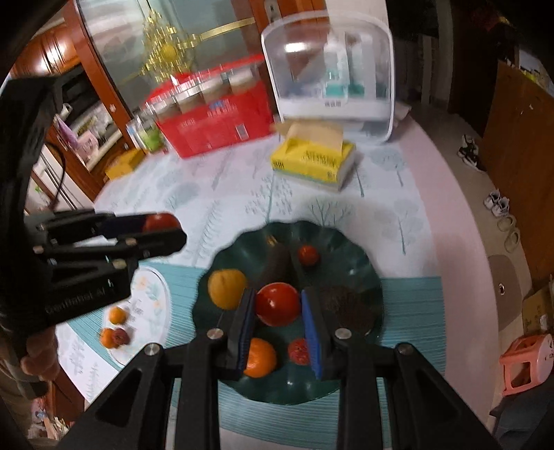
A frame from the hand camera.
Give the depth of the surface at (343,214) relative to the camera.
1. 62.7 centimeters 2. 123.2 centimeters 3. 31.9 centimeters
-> 3. 31.9 centimeters
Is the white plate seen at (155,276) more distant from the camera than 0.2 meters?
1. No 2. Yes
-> 2. Yes
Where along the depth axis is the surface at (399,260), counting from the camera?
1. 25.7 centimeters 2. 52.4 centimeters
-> 1. 25.7 centimeters
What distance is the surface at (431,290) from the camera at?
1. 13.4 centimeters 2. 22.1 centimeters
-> 2. 22.1 centimeters
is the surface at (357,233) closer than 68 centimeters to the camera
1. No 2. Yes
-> 2. Yes
